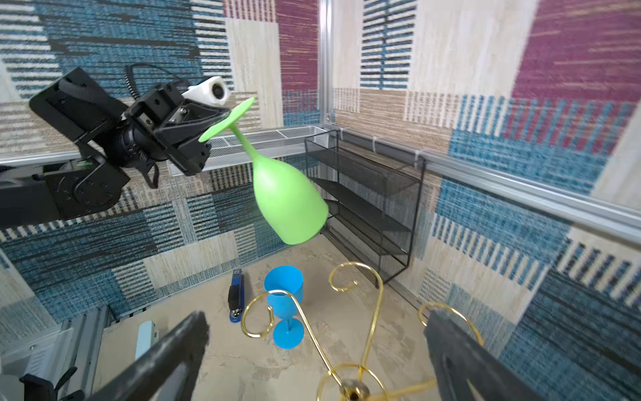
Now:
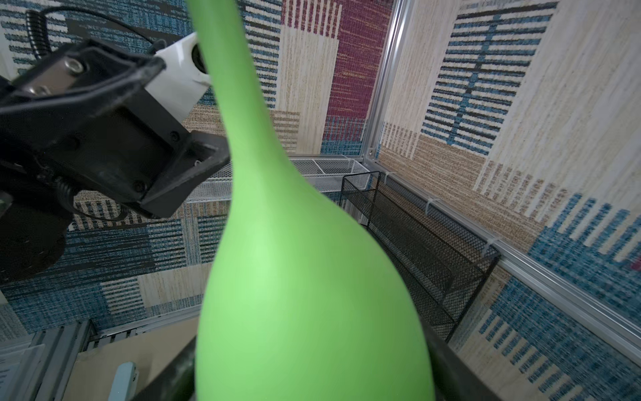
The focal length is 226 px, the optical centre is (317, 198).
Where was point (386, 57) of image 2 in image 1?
[323, 32]
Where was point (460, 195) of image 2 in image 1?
[397, 128]
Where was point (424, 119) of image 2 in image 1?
[360, 75]
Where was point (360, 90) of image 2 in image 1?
[306, 64]
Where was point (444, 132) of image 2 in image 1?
[376, 80]
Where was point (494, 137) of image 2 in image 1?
[407, 72]
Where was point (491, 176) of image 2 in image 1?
[413, 104]
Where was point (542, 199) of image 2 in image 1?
[446, 108]
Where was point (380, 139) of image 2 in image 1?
[333, 104]
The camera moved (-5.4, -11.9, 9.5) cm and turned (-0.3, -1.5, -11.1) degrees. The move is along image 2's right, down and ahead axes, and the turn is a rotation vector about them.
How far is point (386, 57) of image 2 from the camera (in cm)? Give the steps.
Same point in image 1: (323, 32)
Lens distortion: small, but non-square pixels can throw off triangulation
Estimated depth ≈ 57.6 cm
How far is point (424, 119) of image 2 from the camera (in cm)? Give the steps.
Same point in image 1: (360, 75)
Lens distortion: small, but non-square pixels can throw off triangulation
Estimated depth ≈ 52.5 cm
